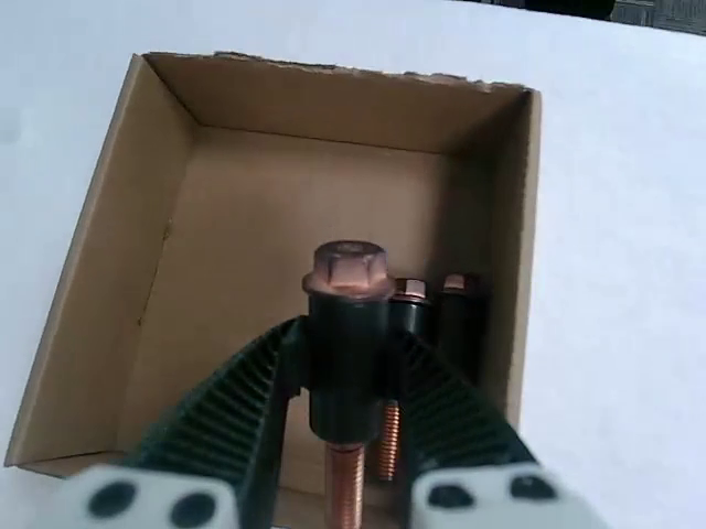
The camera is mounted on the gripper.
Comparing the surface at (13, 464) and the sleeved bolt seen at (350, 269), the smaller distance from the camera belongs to the sleeved bolt seen at (350, 269).
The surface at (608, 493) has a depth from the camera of 7.4 in.
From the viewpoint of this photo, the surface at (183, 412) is 3.7 in away.
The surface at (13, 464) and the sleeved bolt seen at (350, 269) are 5.1 in apart.
